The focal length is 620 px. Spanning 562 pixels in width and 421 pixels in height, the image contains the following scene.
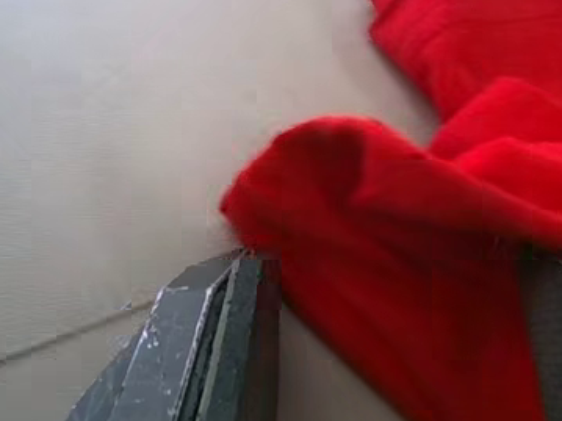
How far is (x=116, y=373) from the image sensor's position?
0.07 metres

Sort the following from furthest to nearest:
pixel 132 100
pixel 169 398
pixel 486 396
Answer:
pixel 132 100 → pixel 486 396 → pixel 169 398

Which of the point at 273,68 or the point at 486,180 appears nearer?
the point at 486,180

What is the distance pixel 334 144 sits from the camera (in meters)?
0.09

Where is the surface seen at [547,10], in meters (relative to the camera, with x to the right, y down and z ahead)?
(0.065, -0.049, 0.147)

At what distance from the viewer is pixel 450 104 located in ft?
0.42

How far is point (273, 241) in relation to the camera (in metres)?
0.10

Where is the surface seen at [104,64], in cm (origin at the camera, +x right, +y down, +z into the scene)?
(-3.4, -2.8, 12.4)

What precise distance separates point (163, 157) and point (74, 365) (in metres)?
0.04

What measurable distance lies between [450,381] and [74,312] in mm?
57

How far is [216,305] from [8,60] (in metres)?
0.07

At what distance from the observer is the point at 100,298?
3.84 inches

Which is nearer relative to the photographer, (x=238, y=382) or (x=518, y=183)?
(x=238, y=382)

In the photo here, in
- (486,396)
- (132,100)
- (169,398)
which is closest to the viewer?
(169,398)

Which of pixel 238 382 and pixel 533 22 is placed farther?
pixel 533 22

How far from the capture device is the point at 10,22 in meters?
0.12

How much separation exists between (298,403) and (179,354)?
1.53 inches

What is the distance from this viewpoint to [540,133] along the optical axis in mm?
116

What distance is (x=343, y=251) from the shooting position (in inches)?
3.84

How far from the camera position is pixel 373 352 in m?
0.09

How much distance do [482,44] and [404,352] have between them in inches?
3.03

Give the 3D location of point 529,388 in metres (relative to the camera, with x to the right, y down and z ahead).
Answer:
(0.037, 0.027, 0.088)

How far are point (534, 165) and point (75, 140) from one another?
0.08 metres
